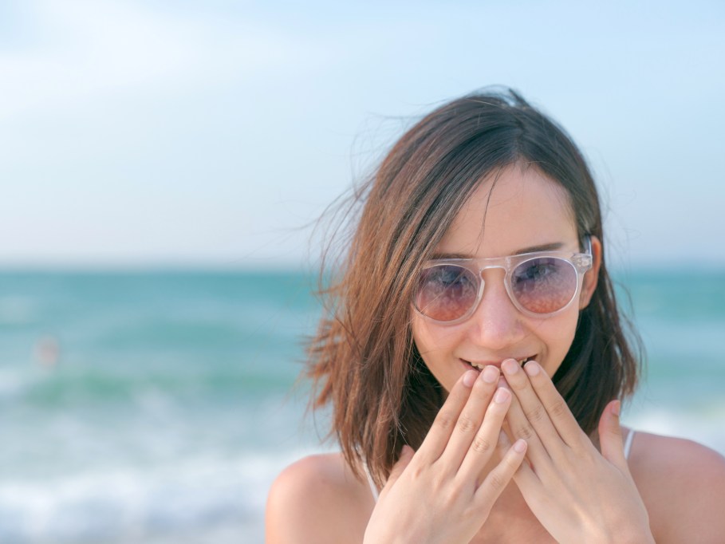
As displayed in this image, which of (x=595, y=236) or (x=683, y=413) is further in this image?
(x=683, y=413)

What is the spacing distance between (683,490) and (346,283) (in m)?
1.41

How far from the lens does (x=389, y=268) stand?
2171 millimetres

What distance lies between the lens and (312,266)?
291 cm

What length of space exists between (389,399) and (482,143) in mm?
945

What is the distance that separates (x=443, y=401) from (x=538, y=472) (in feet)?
1.73

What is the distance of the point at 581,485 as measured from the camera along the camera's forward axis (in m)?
2.03

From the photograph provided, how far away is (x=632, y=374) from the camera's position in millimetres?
2680

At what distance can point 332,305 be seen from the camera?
8.93ft

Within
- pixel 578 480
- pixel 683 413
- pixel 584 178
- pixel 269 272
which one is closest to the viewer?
pixel 578 480

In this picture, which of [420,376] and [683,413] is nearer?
[420,376]

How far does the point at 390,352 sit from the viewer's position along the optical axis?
2323 mm

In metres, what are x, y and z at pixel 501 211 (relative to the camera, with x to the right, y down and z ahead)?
(0.43, -0.19, 2.07)

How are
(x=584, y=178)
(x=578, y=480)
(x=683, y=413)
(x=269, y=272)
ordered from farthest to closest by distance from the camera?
1. (x=269, y=272)
2. (x=683, y=413)
3. (x=584, y=178)
4. (x=578, y=480)

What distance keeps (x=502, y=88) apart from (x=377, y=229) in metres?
0.86

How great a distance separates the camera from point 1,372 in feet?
52.3

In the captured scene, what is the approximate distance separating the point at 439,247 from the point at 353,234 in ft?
1.82

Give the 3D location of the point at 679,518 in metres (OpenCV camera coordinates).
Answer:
(1.11, 0.87, 2.34)

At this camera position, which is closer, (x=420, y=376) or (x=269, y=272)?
(x=420, y=376)

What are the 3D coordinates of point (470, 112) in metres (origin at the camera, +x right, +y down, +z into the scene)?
(0.37, -0.55, 2.32)

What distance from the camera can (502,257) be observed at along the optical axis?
81.2 inches

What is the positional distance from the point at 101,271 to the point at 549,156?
5931 centimetres

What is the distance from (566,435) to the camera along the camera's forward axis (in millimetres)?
2101
